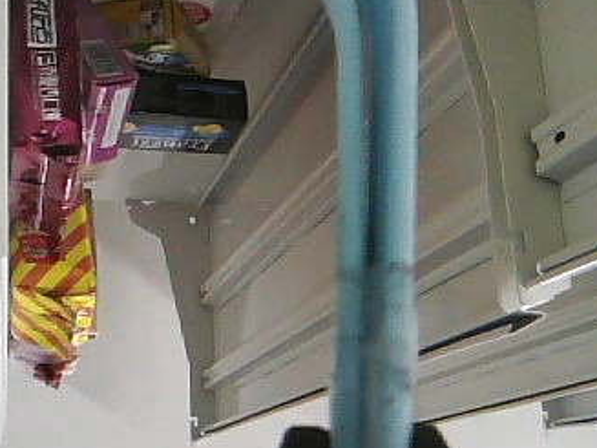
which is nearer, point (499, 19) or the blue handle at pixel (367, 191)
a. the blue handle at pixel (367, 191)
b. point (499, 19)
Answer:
a
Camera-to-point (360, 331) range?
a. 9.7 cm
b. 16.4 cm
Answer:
a
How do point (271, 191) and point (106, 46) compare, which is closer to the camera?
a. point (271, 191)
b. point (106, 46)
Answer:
b
